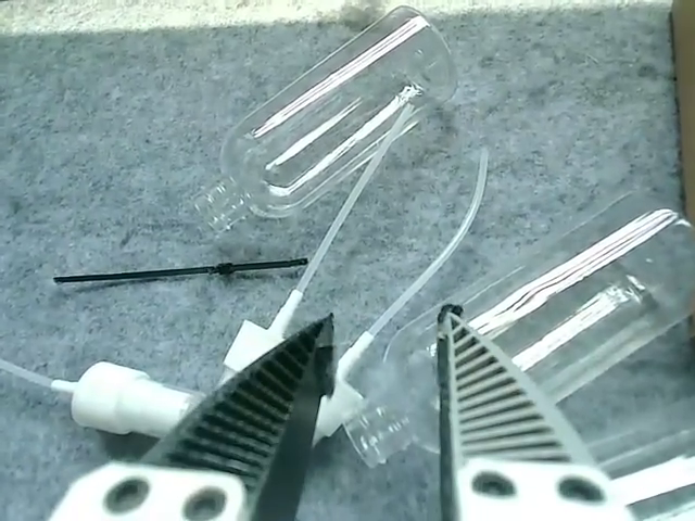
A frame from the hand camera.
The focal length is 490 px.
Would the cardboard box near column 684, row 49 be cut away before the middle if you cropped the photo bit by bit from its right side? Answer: yes
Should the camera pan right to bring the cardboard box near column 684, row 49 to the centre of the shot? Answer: yes
